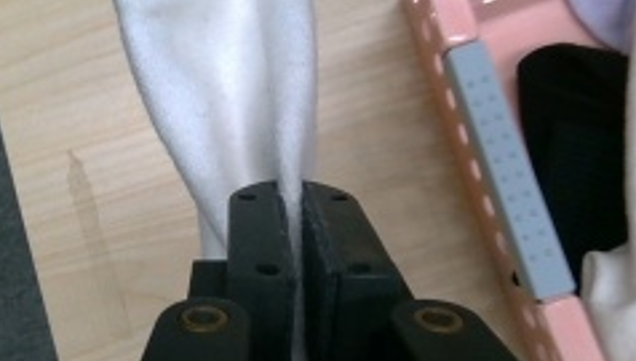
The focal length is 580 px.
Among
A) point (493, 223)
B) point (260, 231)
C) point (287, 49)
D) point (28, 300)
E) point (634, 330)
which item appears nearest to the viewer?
point (260, 231)

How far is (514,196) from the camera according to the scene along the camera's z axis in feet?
0.575

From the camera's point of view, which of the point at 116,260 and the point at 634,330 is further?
the point at 116,260

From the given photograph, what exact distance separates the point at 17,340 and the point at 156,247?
0.743 m

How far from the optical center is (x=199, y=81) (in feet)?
0.457

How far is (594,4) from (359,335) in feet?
0.758

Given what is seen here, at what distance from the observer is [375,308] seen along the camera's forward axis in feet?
0.273

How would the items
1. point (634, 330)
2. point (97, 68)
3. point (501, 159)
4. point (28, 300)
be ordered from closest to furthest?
point (501, 159) → point (634, 330) → point (97, 68) → point (28, 300)

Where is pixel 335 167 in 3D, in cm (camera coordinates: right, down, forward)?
(0.7, -0.5, 26.2)

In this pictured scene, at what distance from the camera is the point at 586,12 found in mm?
266

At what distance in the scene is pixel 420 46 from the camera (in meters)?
0.264

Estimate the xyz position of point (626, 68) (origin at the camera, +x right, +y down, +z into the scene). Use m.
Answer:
(0.120, -0.043, 0.247)

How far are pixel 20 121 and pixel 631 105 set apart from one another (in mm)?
257

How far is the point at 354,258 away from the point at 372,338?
0.040 ft

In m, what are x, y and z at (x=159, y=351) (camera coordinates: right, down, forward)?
(-0.019, 0.020, 0.066)

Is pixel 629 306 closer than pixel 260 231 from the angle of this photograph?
No

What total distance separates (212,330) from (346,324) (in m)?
0.021

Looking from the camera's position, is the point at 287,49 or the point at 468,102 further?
the point at 468,102

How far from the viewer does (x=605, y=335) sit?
21.2 centimetres

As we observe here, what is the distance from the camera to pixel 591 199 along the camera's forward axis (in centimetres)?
24.0

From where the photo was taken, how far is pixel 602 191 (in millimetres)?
240

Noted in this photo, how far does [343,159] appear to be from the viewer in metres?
0.262

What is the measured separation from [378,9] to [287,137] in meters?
0.166
